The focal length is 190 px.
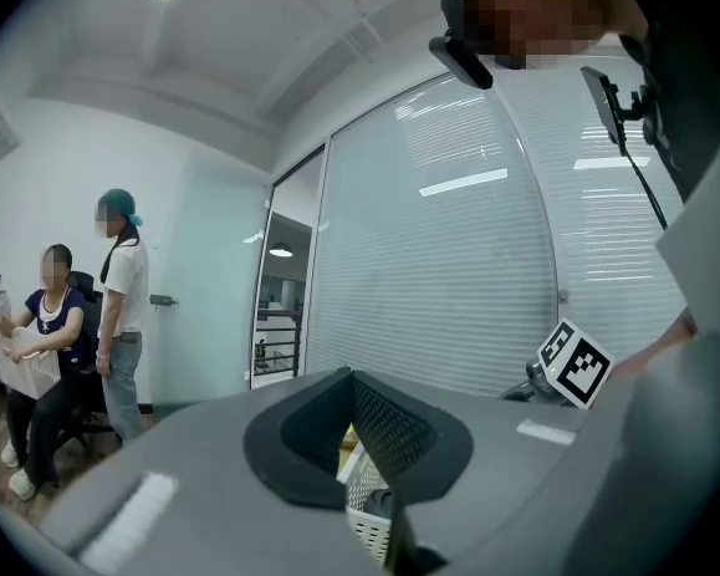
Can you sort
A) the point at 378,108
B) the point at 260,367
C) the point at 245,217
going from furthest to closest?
the point at 260,367, the point at 245,217, the point at 378,108

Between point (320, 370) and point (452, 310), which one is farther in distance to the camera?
point (320, 370)

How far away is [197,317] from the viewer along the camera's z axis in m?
1.317

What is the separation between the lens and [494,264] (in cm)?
57.2

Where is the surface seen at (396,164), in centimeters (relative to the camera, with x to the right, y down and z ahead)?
(19.5, -63.9, 85.9)

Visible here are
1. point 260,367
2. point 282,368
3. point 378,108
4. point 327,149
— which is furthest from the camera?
point 282,368

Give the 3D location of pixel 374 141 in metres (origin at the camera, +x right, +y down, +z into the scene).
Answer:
(0.103, -0.899, 0.965)

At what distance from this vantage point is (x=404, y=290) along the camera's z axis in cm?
76.9

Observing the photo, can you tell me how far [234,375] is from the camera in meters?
1.541

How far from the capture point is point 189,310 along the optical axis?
126.8 centimetres

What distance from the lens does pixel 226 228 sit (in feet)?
4.973

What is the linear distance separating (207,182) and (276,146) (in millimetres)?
1115

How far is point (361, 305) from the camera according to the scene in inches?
35.10

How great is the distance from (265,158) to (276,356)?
2450 mm

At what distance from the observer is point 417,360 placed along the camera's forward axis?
0.698 m

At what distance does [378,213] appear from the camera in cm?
89.4

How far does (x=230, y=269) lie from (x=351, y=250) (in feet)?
4.355

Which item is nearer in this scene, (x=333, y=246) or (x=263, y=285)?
(x=333, y=246)

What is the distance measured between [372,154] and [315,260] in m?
0.736

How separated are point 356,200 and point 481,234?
0.677m

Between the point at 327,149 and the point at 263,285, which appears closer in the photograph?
the point at 327,149

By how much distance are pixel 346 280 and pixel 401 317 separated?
1.164 ft

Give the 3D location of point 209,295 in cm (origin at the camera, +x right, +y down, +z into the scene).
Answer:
(-135.9, 8.1, 140.9)
